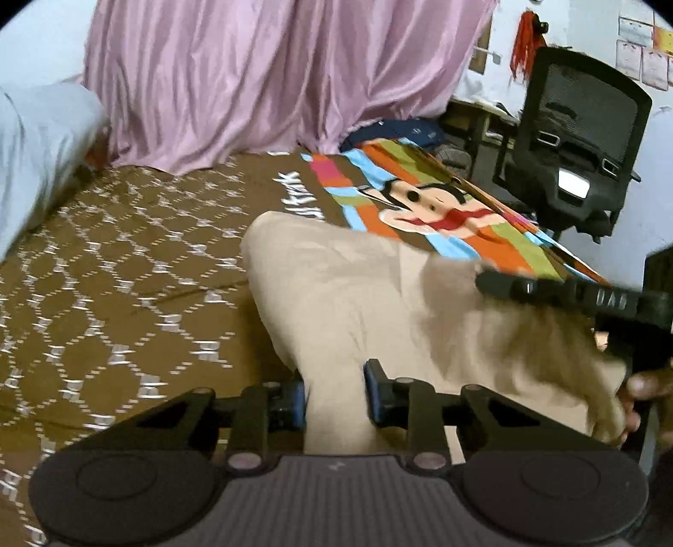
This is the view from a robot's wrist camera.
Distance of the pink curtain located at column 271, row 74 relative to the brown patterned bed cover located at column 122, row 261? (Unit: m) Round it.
Approximately 0.92 m.
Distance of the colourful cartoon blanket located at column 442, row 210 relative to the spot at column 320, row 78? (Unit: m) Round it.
Approximately 0.83 m.
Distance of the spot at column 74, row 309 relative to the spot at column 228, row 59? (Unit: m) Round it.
Approximately 0.90 m.
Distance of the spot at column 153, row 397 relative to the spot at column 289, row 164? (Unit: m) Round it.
Approximately 0.83 m.
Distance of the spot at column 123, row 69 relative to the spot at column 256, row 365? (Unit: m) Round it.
Approximately 1.20 m.
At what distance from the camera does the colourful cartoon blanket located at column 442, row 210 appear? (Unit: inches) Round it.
Approximately 29 in.
